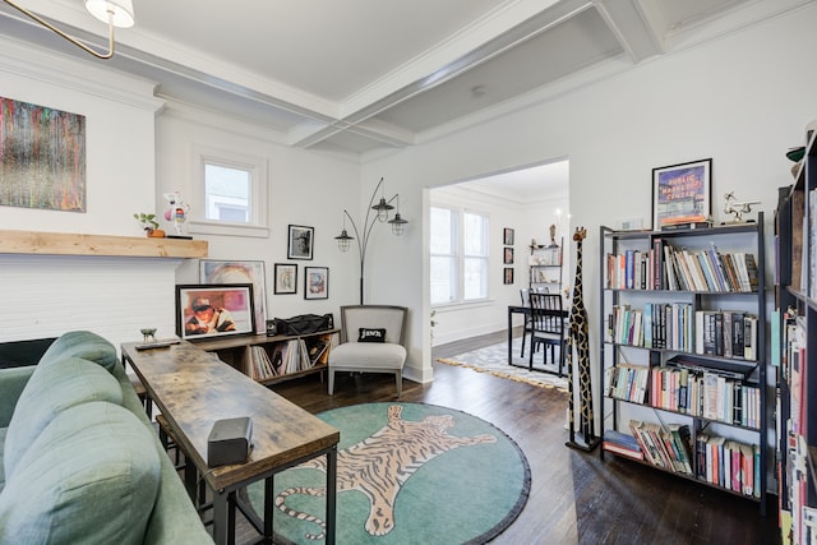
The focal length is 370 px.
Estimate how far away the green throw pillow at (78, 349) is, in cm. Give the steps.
Edge pixels: (42, 355), (118, 360)
True span: about 35.1 cm
Span in pixels = sqrt((118 - 42)^2 + (360 - 355)^2) = 76 px
Distance = focal length * true span / span in pixels = 370 * 35.1 / 76 = 170.9 cm
